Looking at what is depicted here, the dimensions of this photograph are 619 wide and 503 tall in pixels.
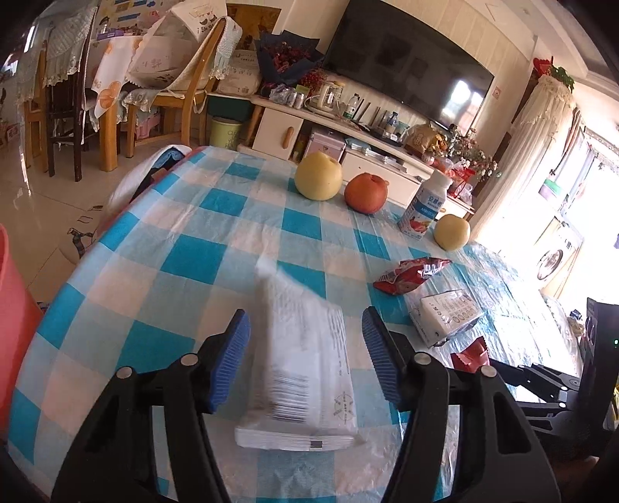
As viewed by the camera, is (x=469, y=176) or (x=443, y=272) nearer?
(x=443, y=272)

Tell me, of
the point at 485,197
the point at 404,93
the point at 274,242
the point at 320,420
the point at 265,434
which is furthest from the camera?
the point at 485,197

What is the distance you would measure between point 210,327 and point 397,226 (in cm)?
38.4

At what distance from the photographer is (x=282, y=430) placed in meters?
0.106

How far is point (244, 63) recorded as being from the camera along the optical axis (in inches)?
44.18

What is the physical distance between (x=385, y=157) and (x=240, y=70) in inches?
43.97

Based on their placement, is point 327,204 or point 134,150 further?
point 134,150

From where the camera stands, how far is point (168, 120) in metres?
1.422

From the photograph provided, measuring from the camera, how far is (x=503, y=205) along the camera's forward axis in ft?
4.411

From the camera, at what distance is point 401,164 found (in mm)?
1435

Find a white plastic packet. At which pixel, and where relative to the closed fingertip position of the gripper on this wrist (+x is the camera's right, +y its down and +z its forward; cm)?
(310, 368), offset (0.3, 4.0, 1.1)

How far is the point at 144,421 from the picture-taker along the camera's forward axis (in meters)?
0.046

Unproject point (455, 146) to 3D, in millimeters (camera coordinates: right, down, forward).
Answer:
(1168, -833, 1450)

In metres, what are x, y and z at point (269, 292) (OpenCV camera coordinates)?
(-0.025, 0.028, 0.164)

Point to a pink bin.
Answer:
(12,310)

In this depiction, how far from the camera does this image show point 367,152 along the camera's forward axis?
1.383 m

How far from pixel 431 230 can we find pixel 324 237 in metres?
0.316

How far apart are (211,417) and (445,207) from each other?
188.0 centimetres

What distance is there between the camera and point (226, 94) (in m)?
1.191
